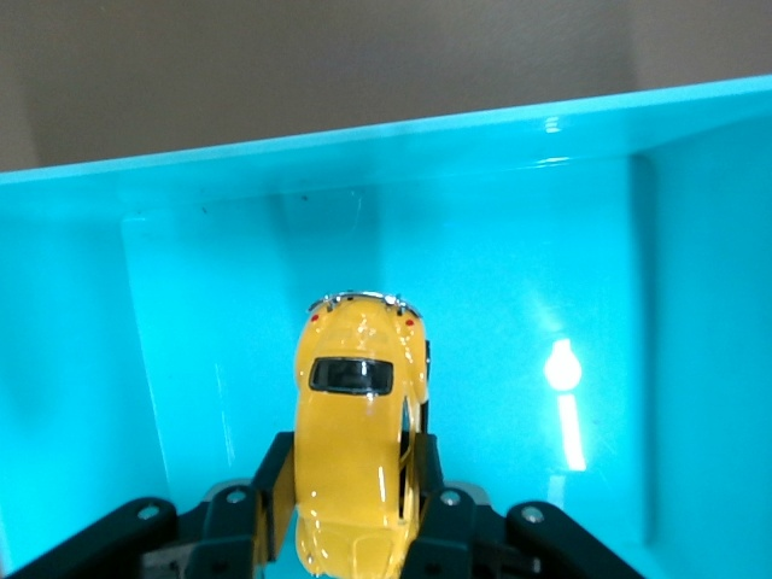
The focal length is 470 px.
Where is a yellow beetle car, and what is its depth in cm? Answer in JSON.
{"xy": [363, 349], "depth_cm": 15.1}
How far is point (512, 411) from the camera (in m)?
0.26
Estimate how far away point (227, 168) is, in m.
0.18
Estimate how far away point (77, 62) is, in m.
0.26
